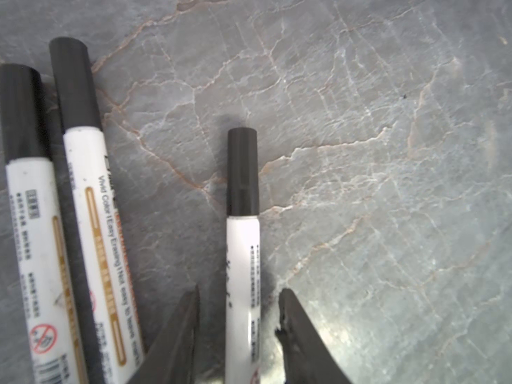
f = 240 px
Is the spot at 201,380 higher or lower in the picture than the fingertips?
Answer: Lower.
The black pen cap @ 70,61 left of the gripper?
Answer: Yes.
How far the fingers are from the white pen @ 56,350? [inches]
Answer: 2.4 inches.
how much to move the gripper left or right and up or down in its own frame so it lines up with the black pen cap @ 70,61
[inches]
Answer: 2.4 inches to the left, then 3.3 inches up.
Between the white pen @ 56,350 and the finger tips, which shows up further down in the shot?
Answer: The white pen @ 56,350.
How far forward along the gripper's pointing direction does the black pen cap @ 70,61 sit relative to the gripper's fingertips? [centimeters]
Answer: 3.8 centimeters.
